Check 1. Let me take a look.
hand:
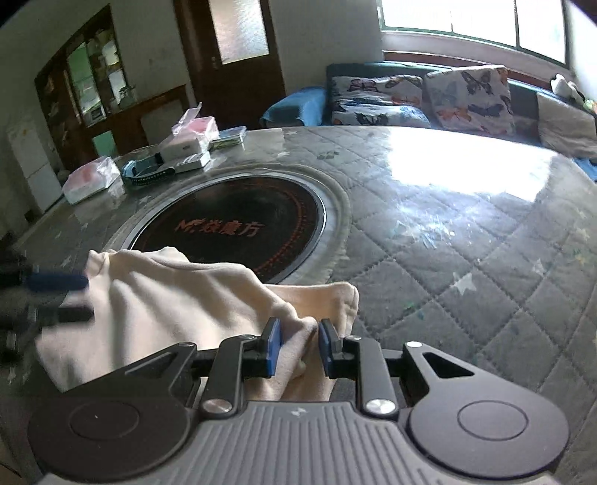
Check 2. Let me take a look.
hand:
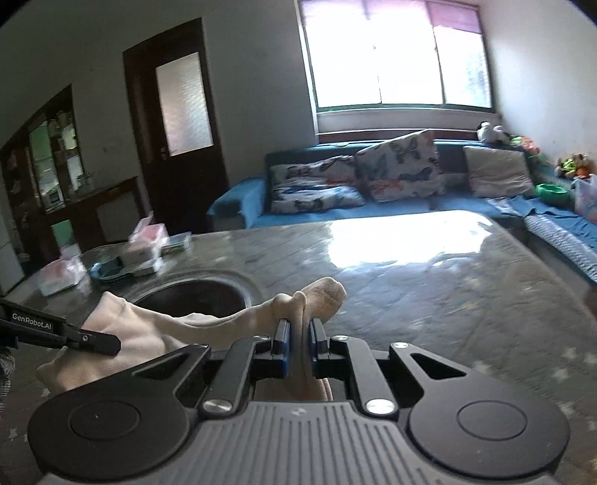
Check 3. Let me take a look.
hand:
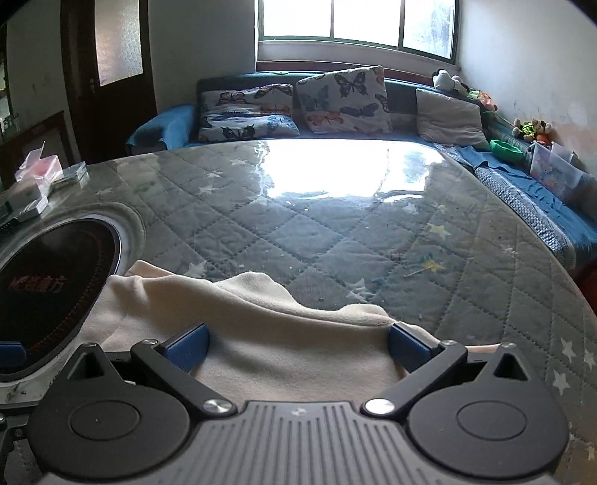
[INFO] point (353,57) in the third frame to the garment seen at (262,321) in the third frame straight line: 109.9 inches
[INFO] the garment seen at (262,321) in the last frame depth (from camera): 5.4 inches
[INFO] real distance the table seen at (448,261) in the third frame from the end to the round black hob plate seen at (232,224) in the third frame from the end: 8.7 inches
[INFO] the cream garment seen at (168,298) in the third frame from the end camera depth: 7.1 inches
